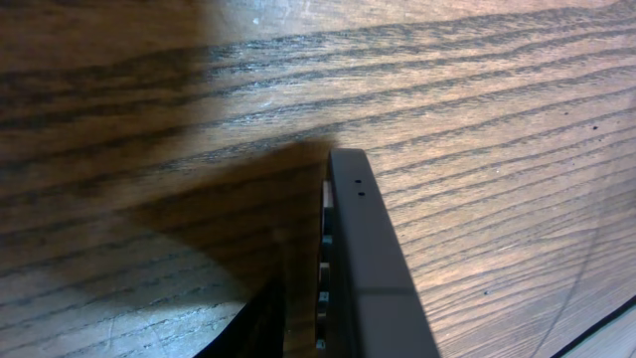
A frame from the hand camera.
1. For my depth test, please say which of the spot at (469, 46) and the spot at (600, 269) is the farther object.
spot at (600, 269)
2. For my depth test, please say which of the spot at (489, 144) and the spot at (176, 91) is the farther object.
spot at (489, 144)
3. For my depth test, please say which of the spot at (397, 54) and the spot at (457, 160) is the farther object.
spot at (457, 160)
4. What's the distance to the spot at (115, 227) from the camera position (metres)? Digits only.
0.068
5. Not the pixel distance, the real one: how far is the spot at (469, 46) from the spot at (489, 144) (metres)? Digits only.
0.037
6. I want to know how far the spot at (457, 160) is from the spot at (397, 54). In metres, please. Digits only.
0.045
